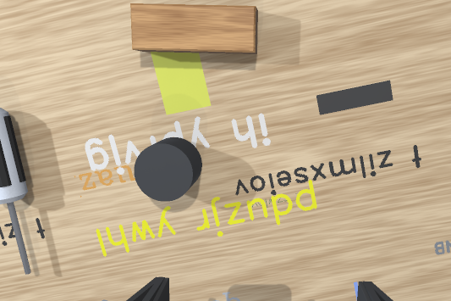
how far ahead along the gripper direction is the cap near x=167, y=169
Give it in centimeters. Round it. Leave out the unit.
11
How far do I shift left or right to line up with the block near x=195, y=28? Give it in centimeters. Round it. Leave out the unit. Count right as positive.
-4
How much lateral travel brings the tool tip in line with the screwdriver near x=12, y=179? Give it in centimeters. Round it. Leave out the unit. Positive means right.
-14
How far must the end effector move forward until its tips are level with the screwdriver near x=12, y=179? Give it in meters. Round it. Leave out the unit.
0.12
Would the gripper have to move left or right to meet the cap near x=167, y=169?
left
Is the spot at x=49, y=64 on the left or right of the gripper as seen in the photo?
left
